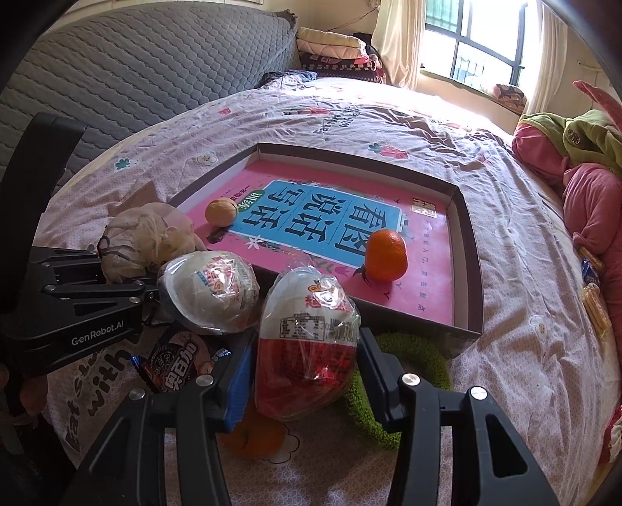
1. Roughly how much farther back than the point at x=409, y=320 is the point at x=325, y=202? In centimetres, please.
Roughly 12.6 cm.
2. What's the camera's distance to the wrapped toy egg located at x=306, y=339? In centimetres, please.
Roughly 9.6 cm.
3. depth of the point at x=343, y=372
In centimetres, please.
Roughly 9.8 cm.
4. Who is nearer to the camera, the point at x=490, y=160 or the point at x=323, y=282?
The point at x=323, y=282.
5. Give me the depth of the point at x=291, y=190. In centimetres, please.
Roughly 28.1 cm.
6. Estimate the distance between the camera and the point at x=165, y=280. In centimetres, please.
Roughly 10.0 cm.
